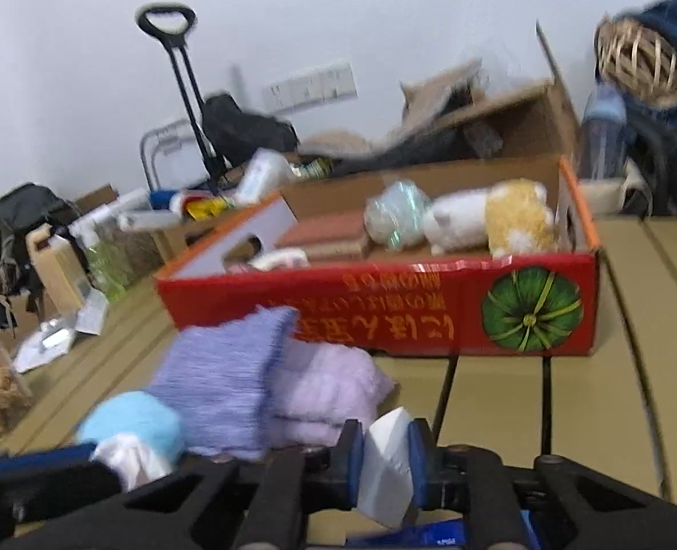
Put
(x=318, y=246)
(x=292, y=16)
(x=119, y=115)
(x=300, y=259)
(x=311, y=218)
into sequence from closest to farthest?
1. (x=300, y=259)
2. (x=318, y=246)
3. (x=311, y=218)
4. (x=292, y=16)
5. (x=119, y=115)

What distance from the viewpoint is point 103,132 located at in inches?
51.72

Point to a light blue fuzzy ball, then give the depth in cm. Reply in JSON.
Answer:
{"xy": [133, 423], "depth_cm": 21.3}

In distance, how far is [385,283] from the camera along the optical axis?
24.5cm

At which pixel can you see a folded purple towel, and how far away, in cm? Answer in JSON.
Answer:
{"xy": [224, 369], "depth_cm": 21.9}

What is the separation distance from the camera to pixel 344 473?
9.3cm

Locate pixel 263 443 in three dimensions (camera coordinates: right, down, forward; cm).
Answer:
(-3.9, 8.2, 19.6)

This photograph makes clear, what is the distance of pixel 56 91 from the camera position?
128.6cm

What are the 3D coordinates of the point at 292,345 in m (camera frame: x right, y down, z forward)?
(-0.027, 0.040, 0.244)

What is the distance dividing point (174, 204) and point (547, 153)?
0.549m

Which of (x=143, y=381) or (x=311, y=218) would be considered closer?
(x=143, y=381)

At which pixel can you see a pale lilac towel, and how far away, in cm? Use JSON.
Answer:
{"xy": [327, 391], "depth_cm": 21.5}

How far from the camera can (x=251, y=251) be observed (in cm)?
44.4

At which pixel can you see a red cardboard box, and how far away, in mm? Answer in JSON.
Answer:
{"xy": [385, 311], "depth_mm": 257}

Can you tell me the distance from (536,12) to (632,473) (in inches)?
37.68

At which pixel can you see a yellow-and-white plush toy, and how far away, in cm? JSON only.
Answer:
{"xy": [499, 217], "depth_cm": 32.9}

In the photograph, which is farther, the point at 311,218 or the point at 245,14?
the point at 245,14

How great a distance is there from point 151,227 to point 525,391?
0.524 metres

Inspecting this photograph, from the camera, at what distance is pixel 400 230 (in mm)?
401

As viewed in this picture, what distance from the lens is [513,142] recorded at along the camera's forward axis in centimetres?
56.5

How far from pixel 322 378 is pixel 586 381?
0.487ft

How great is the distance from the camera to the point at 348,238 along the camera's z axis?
42.1cm
